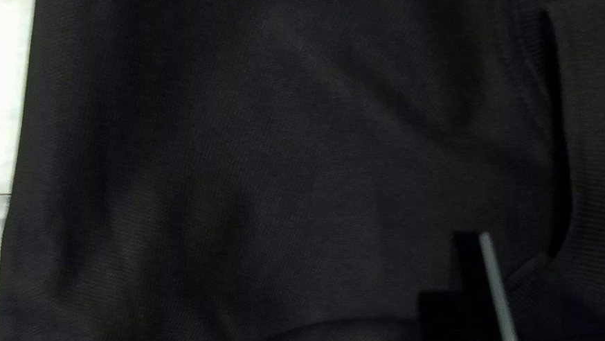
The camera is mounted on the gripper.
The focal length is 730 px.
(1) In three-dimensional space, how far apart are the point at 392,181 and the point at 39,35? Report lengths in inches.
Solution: 3.5
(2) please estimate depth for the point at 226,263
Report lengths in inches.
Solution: 7.8
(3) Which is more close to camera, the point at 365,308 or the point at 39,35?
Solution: point at 39,35
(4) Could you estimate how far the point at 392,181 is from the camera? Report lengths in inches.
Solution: 7.4
